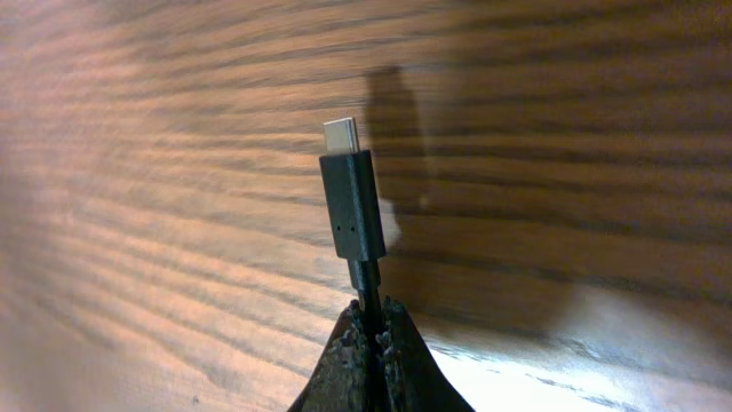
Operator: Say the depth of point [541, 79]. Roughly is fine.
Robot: 73 millimeters
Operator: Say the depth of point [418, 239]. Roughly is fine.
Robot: 93 millimeters
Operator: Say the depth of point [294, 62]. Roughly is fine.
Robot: 97 millimeters
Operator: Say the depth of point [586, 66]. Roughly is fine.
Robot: 70 millimeters
